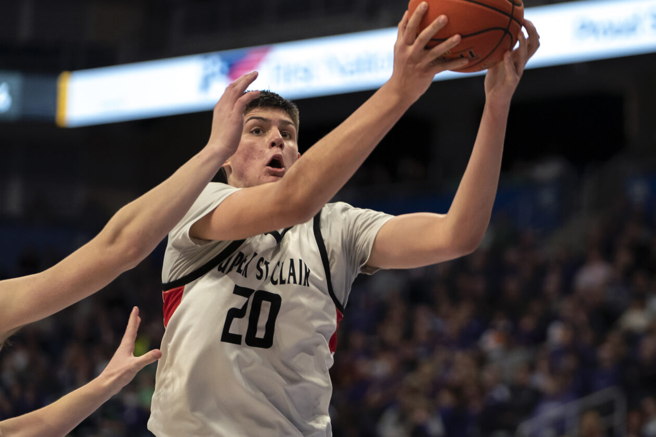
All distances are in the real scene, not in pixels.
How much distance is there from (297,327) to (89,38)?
2261 cm

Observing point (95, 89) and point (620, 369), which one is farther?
point (95, 89)

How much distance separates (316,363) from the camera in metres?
3.35

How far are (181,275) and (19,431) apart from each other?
2.70 feet

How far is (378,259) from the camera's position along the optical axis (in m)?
3.56

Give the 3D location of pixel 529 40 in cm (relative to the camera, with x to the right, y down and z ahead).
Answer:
(72, -64, 317)

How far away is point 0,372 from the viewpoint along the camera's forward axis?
1527 centimetres

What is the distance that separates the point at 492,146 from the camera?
10.5 ft

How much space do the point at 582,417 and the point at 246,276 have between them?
8181 millimetres

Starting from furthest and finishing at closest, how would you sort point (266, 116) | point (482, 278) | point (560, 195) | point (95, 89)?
point (95, 89)
point (560, 195)
point (482, 278)
point (266, 116)

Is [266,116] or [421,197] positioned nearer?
[266,116]

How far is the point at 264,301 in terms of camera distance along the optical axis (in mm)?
3313

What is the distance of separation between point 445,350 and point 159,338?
5.71 metres

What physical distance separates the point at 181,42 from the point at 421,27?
19.4m

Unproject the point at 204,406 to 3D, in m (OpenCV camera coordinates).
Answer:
(-0.45, 0.69, 3.24)

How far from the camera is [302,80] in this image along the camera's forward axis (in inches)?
712

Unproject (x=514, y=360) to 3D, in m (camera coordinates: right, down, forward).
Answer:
(2.55, 1.95, 12.15)

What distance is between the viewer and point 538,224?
689 inches

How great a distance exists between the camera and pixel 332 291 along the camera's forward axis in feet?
11.4

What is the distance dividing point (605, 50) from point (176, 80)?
931 centimetres

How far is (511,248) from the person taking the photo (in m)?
15.2

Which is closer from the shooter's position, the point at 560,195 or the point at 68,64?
the point at 560,195

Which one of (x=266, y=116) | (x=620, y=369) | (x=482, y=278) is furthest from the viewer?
(x=482, y=278)
